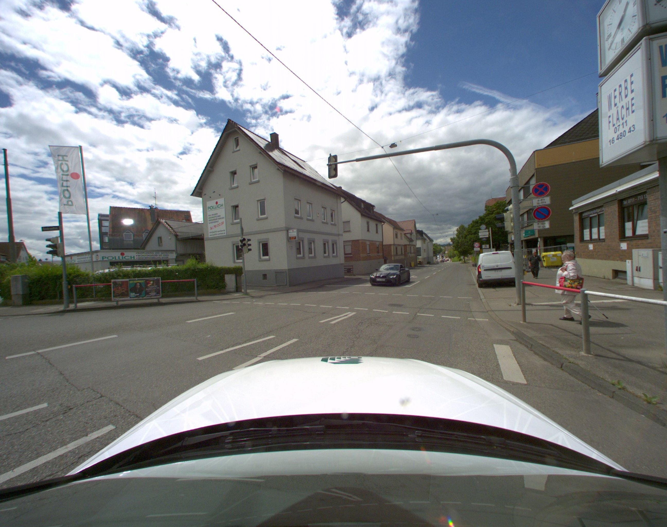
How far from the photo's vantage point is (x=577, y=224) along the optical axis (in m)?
15.3

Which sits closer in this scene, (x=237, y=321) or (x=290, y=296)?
(x=237, y=321)

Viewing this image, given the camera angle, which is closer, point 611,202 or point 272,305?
point 272,305

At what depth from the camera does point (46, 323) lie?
26.9 feet

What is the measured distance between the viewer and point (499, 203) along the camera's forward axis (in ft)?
140

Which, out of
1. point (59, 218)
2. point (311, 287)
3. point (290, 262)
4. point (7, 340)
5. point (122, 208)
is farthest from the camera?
point (122, 208)

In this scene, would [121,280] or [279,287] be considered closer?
[121,280]

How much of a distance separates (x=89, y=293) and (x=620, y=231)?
85.4 feet

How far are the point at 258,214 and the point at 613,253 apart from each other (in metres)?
20.7

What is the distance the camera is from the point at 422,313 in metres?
7.33

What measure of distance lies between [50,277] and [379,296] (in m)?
16.7

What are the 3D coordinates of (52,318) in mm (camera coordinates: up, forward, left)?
(-2073, 9222, 10568)

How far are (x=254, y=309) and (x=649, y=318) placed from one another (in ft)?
33.1

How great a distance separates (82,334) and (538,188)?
13.0 m

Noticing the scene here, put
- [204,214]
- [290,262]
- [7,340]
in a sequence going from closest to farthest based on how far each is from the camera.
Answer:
[7,340] → [290,262] → [204,214]

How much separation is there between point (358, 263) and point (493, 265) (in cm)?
1973

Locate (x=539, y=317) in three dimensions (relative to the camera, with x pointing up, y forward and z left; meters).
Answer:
(-1.31, 6.02, -4.87)

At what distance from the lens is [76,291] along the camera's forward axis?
1302cm

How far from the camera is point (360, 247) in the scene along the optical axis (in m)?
31.3

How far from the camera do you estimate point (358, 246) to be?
3130cm

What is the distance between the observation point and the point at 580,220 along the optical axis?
1507 cm

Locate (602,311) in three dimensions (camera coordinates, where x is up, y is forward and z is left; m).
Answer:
(-1.02, 5.24, -5.54)

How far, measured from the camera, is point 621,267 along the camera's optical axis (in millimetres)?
11248
